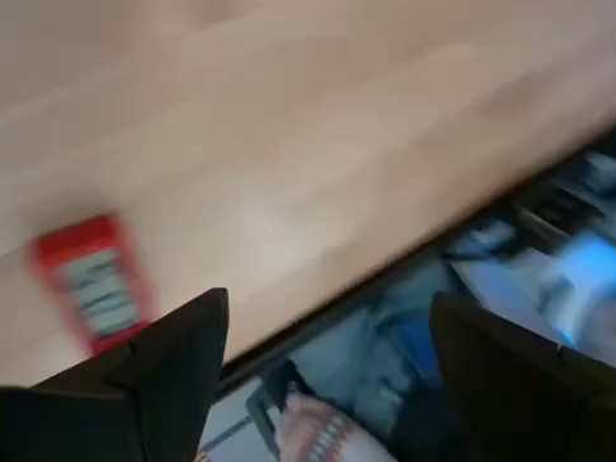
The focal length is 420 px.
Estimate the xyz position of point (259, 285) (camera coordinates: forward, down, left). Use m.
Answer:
(0.245, 0.032, 0.029)

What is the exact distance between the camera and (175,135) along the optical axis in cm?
16.7

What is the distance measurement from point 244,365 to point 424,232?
164 millimetres

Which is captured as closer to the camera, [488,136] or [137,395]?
[137,395]

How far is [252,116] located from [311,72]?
0.034 meters

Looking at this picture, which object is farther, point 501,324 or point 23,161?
point 23,161

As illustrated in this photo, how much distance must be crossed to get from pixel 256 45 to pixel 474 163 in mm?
201

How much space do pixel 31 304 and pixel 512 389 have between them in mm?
180

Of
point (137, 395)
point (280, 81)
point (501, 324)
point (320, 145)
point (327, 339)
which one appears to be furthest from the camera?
point (327, 339)

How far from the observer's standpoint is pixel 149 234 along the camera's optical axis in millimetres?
184

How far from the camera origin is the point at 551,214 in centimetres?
32.8

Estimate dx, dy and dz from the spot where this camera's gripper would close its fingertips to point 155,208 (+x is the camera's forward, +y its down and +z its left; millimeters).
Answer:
(70, -30, 72)

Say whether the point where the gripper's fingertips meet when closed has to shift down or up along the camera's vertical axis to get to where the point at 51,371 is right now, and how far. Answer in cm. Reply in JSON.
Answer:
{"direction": "down", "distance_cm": 4.8}

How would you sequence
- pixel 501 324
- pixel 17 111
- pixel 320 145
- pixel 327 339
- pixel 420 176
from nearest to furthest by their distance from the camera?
pixel 501 324
pixel 17 111
pixel 320 145
pixel 420 176
pixel 327 339

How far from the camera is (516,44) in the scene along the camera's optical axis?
0.261 metres

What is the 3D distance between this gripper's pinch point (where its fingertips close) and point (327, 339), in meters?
0.218

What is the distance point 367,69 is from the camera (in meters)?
0.206

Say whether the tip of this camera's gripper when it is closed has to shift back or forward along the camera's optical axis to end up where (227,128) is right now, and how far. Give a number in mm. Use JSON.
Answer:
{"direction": "forward", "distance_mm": 69}

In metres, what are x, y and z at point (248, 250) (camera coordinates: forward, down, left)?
(0.225, 0.011, 0.033)

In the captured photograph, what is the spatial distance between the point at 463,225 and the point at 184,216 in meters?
0.230

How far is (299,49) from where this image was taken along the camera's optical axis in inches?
7.04

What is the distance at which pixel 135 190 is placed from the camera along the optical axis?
169mm

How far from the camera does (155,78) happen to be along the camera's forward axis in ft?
0.496

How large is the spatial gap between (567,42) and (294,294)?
0.254m

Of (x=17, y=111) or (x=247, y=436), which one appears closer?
(x=17, y=111)

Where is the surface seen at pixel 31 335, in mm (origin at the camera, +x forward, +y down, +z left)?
(176, 46, 123)

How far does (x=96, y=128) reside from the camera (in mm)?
148
